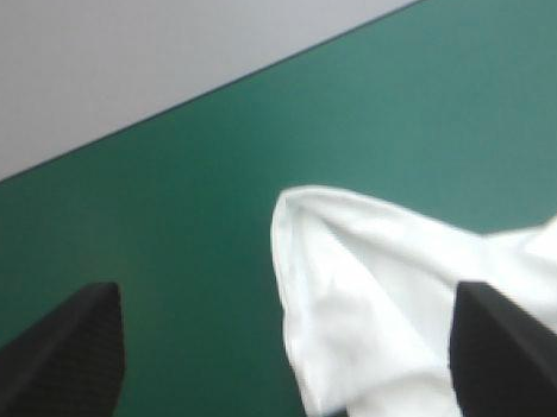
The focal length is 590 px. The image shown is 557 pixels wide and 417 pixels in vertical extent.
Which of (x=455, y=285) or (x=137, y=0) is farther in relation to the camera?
(x=137, y=0)

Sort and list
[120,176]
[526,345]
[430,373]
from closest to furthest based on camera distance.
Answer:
[526,345], [430,373], [120,176]

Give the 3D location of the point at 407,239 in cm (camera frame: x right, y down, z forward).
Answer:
(7.1, 1.7, 32.4)

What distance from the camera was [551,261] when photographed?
302mm

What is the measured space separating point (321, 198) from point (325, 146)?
0.111 feet

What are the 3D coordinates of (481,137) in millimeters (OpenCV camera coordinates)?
(114, -40, 330)

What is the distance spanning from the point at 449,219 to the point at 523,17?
0.13m

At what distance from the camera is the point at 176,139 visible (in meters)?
0.38

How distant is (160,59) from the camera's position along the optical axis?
407mm

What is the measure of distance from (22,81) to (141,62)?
0.10m

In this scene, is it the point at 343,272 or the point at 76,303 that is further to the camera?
the point at 343,272

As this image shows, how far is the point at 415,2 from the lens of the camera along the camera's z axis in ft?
1.22

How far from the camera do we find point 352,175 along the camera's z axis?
13.53 inches

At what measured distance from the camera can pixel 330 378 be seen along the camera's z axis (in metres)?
0.31

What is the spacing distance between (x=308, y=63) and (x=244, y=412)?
21.3 centimetres

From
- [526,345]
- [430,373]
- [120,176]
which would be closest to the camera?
[526,345]

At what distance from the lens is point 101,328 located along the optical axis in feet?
0.36

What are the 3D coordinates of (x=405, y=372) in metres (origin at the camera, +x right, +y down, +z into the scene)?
(0.064, 0.082, 0.303)

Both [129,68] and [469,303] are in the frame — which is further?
[129,68]

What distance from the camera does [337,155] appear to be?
0.35 meters

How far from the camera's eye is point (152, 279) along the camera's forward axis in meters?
0.36

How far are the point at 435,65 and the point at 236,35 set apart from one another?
136 mm

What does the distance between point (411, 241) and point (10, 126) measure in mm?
292
